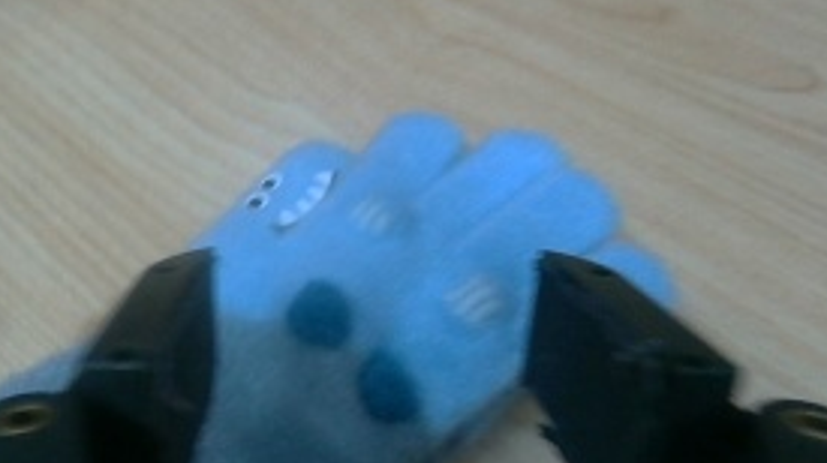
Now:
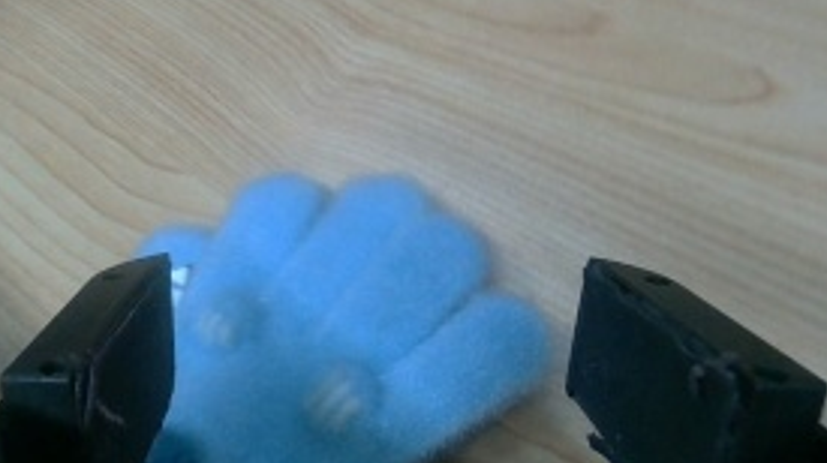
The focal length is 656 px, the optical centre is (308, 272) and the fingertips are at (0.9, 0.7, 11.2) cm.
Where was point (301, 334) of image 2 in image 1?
[446, 243]
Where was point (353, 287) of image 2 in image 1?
[497, 214]
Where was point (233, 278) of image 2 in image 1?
[385, 185]
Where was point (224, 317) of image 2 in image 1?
[382, 209]
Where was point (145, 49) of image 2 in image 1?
out of view
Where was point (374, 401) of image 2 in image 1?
[512, 307]
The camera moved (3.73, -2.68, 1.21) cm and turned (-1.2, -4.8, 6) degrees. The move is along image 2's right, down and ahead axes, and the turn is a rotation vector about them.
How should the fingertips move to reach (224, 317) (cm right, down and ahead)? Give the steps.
In image 1: (382, 209)
Lens distortion: small
With the camera's turn undone = (382, 209) rotated by (1.2, 4.8, -6) degrees = (431, 184)
Shift in x = 431 - 224 = 207 px
Pixels from centre = 431 - 308 = 123 px
Depth = (focal length * move right - pixels from centre * move ahead) / shift = (656 * 3.73 - 123 * 1.21) / 207 = (2446.88 - 148.83) / 207 = 2298.05 / 207 = 11.1 cm
Right of the camera = (x - centre x) * depth / focal length = (224 - 308) * 11.1 / 656 = -1.4 cm
Down from the camera = (y - centre y) * depth / focal length = (317 - 272) * 11.1 / 656 = 0.8 cm
Offset = (right, down, depth) - fingertips = (-1.4, 0.8, 11.1) - (0.9, 0.7, 11.2) = (-2.3, 0.1, -0.1) cm
Would the fingertips close on that exact spot? maybe
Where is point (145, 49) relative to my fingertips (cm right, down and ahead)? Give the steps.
In image 1: out of view, so can't triangulate
Depth: about 20.1 cm
Right of the camera = (x - centre x) * depth / focal length = (145 - 308) * 20.1 / 656 = -5.0 cm
Down from the camera = (y - centre y) * depth / focal length = (49 - 272) * 20.1 / 656 = -6.8 cm
Offset = (right, down, depth) - fingertips = (-5.0, -6.8, 20.1) - (0.9, 0.7, 11.2) = (-5.9, -7.5, 8.9) cm
Would the fingertips close on that exact spot? no
